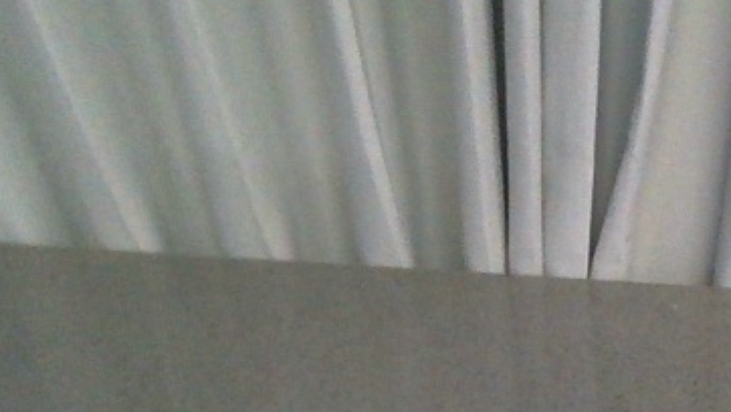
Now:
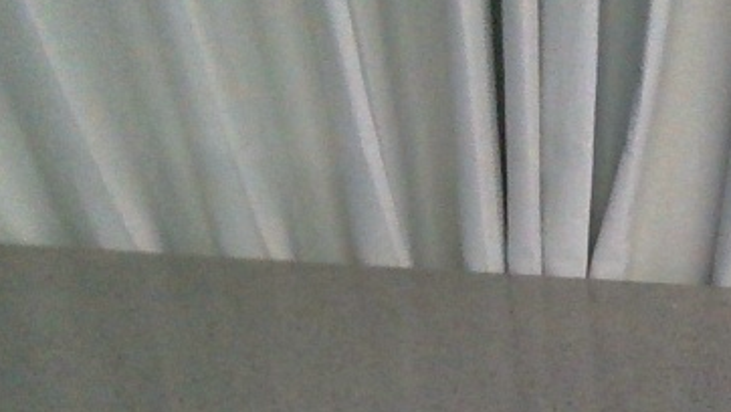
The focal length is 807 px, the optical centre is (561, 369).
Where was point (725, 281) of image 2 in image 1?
[726, 282]
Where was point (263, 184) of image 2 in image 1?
[264, 184]
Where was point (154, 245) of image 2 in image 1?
[155, 245]
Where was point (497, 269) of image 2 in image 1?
[499, 270]
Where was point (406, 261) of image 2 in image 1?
[407, 261]
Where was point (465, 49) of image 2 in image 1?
[467, 50]
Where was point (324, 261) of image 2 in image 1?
[325, 261]
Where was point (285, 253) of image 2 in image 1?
[286, 253]
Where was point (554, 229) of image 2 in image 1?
[555, 229]
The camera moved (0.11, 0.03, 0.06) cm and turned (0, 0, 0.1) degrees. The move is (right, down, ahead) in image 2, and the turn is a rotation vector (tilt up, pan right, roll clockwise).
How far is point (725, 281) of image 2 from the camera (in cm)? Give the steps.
Match in image 1: (726, 282)
Lens distortion: small
Without the rotation = (726, 282) rotated by (0, 0, -0.1) degrees = (726, 282)
Disparity in x = 726 - 725 = 1 px, too small to triangulate
Estimated depth ≈ 65.9 cm
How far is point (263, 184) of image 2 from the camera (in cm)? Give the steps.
Match in image 1: (264, 184)
Lens distortion: small
Without the rotation = (264, 184) rotated by (0, 0, -0.1) degrees = (264, 185)
Disparity in x = 264 - 263 = 1 px, too small to triangulate
Estimated depth ≈ 72.3 cm
